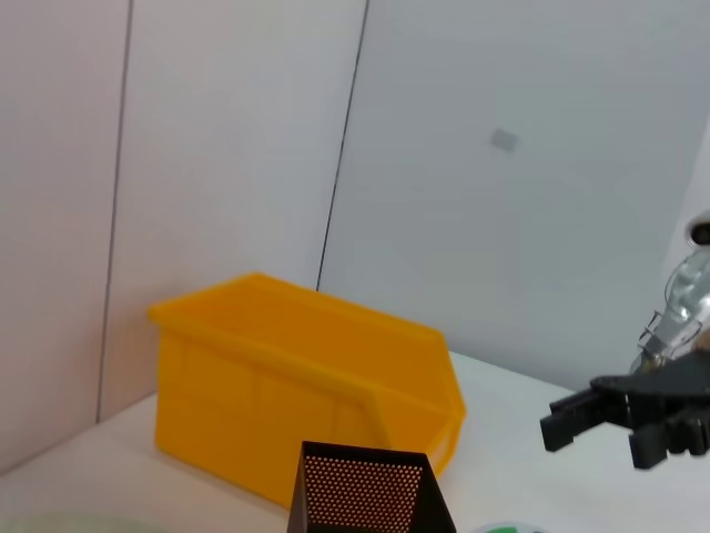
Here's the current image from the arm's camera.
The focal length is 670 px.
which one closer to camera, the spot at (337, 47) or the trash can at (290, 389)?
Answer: the trash can at (290, 389)
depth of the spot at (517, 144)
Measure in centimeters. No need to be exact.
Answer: 78 centimeters
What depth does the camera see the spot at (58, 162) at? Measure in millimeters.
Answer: 444 millimeters
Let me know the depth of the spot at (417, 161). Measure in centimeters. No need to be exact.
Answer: 83 centimeters
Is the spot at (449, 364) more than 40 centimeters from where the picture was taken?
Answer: yep
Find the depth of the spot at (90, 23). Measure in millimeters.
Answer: 427 millimeters
